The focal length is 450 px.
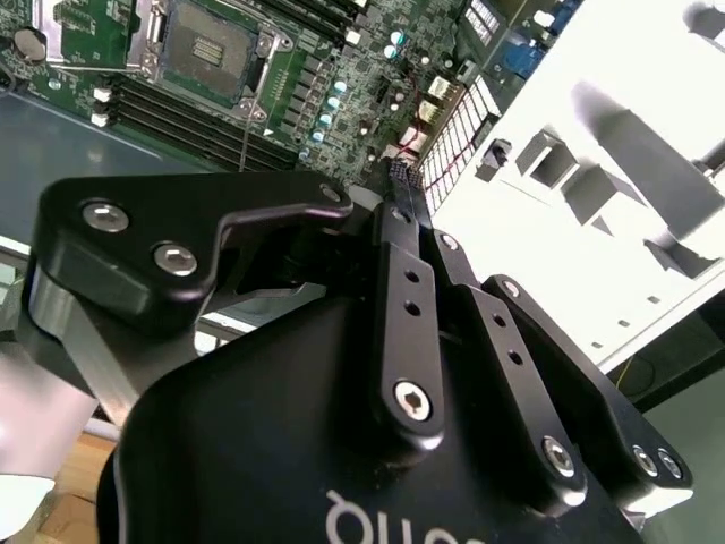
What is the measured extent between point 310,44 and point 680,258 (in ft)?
1.19

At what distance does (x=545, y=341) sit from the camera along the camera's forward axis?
11.5 cm

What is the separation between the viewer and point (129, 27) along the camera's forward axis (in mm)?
299

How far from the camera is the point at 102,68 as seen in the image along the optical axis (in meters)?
0.32

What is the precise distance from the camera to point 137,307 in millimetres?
70

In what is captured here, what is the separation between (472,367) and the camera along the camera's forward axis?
3.80 inches

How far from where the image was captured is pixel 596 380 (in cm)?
10.8

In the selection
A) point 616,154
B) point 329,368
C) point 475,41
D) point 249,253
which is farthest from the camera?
point 616,154

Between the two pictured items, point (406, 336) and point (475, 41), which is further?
point (475, 41)

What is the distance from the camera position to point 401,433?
6.4 cm

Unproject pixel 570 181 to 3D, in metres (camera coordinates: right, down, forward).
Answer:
(0.176, -0.074, 0.374)

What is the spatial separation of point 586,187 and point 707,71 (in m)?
0.11

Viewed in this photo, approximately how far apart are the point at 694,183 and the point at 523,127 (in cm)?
14.2

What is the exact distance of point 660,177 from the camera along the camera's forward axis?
277mm

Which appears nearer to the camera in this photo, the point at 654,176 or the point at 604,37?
the point at 604,37

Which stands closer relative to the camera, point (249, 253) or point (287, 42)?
point (249, 253)

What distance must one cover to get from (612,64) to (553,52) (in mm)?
196

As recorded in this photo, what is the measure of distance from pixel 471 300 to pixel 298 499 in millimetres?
64

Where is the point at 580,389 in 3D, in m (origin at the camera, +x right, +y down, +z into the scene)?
(0.052, 0.028, 0.106)

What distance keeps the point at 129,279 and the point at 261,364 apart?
24 mm

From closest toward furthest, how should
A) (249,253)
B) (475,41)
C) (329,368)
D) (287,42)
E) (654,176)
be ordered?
(329,368), (249,253), (475,41), (654,176), (287,42)

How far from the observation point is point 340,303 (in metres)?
0.09

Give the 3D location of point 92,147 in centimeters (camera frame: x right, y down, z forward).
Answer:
(-19.8, -9.1, 32.9)
